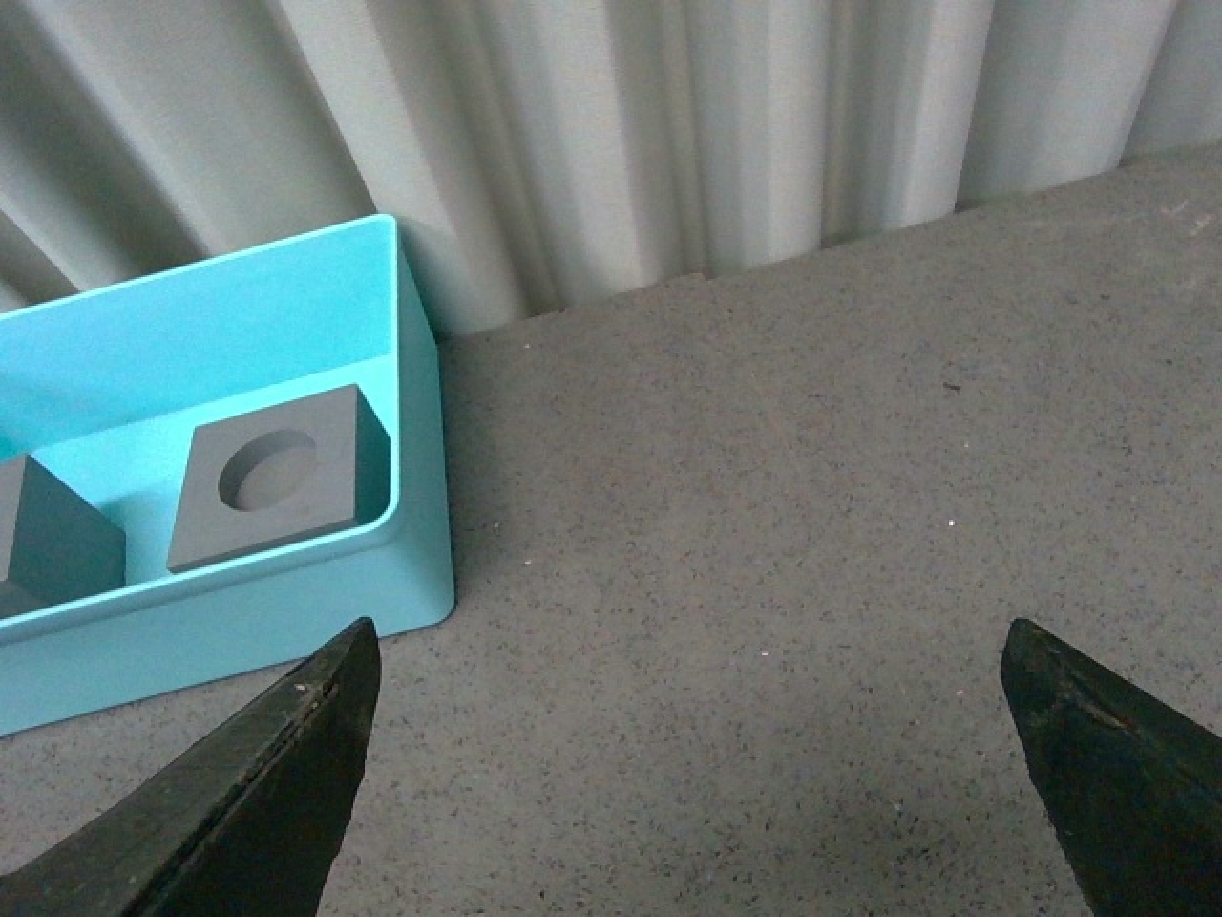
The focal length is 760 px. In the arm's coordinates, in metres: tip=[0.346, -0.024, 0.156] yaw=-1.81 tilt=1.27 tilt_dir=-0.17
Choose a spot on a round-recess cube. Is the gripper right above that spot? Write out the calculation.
Round-recess cube: pixel (273, 480)
Going straight down, the gripper lands: below the image
Error right in the image ≈ -0.211 m
Error up in the image ≈ 0.195 m
Image right, in the arm's axes = (cos(yaw), sin(yaw)) = (cos(-1.81), sin(-1.81)) = (-0.237, -0.972)
Image up, in the arm's axes = (-sin(yaw), cos(yaw)) = (0.972, -0.237)
Move = error right × image right + error up × image up = -0.211 × (-0.237, -0.972) + 0.195 × (0.972, -0.237) = (0.240, 0.159) m
Target = tip + move = (0.346, -0.024) + (0.240, 0.159) = (0.586, 0.135) m
Distance to move = √(0.240² + 0.159²) = 0.288 m
Lined up (within 0.02 m)? 0.288 ≥ 0.02, so no
